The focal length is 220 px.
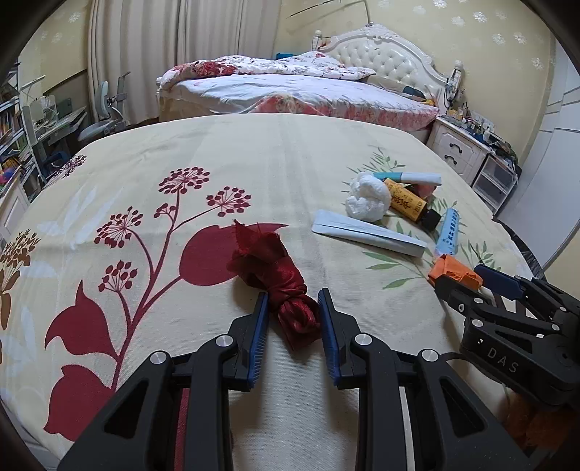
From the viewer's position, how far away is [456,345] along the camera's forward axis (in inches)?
4.53

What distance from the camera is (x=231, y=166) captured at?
0.231m

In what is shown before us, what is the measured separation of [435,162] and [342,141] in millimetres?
184

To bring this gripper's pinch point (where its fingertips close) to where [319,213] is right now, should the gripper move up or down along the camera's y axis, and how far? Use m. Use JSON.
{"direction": "up", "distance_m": 0.060}

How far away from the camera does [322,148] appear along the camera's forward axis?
0.286 m

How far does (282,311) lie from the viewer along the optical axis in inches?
4.12

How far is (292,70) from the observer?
1157mm

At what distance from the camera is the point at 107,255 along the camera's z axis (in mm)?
133

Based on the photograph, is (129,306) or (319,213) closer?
(129,306)

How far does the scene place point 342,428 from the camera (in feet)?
0.271

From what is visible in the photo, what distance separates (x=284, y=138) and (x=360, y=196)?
7.08 inches

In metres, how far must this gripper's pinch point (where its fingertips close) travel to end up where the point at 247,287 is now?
0.030

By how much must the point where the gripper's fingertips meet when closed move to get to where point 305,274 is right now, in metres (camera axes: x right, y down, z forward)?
(0.008, -0.014, 0.016)

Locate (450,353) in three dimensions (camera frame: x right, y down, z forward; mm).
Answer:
(108, 76, 111)

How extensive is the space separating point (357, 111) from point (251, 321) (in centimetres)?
92.1

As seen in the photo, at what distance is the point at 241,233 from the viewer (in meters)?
0.109

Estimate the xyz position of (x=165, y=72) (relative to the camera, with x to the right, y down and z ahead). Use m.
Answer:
(-1.444, -1.931, 1.621)

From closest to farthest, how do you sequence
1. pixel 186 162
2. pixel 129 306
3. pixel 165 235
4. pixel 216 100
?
1. pixel 129 306
2. pixel 165 235
3. pixel 186 162
4. pixel 216 100

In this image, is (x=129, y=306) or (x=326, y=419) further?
(x=129, y=306)

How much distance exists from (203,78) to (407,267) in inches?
53.07

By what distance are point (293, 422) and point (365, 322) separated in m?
0.073

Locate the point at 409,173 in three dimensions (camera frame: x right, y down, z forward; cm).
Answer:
(12.5, -7.5, 20.8)

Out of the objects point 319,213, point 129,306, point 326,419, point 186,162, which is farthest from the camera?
point 186,162

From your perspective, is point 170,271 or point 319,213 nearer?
point 170,271

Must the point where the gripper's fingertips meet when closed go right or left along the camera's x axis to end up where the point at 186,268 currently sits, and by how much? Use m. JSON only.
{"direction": "left", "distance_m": 0.072}

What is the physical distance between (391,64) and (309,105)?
1986 millimetres

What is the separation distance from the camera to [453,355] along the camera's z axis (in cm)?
11.0
